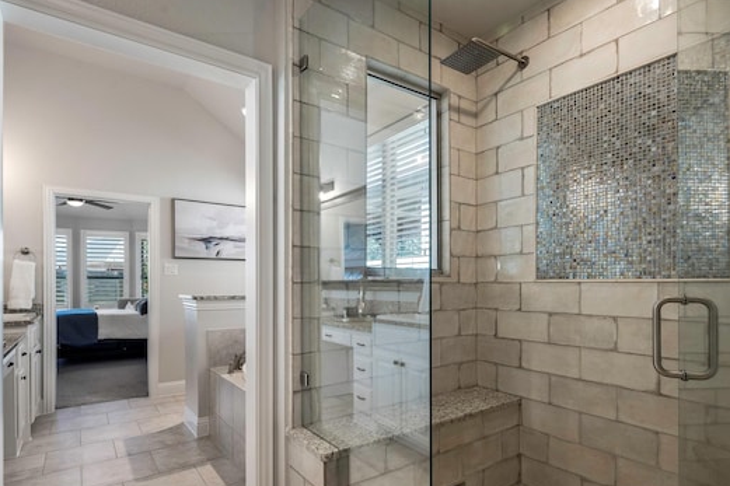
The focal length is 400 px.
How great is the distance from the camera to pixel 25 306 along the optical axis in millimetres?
3463

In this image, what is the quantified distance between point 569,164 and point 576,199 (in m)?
0.20

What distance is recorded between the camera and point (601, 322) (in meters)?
2.04

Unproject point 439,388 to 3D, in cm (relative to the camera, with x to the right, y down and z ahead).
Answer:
(45, 90, 242)

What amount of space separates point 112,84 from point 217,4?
3.04 metres

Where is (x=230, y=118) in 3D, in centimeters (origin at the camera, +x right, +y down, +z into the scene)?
(-157, -144, 462)

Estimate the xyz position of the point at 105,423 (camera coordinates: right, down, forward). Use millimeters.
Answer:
(-2297, 1602, 3345)

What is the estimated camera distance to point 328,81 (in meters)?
1.77

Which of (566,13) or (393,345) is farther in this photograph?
(566,13)

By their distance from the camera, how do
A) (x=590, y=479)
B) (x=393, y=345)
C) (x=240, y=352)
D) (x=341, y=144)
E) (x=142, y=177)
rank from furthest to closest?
(x=142, y=177) → (x=240, y=352) → (x=590, y=479) → (x=341, y=144) → (x=393, y=345)

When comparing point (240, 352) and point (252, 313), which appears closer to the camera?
point (252, 313)

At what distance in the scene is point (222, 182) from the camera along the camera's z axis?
4.79m

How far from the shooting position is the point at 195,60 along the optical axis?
5.72ft

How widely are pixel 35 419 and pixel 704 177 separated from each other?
489cm

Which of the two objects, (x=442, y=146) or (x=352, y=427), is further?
(x=442, y=146)

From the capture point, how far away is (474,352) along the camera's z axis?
2.62 m

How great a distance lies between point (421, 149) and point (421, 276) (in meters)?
0.44

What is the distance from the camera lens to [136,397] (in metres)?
4.13

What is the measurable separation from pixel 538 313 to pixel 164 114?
13.9 ft

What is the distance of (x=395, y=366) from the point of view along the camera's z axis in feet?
4.55

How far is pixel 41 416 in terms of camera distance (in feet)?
11.4

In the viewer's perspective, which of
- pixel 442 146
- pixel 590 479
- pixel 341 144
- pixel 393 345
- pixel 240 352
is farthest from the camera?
pixel 240 352

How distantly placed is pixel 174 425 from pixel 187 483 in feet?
3.68
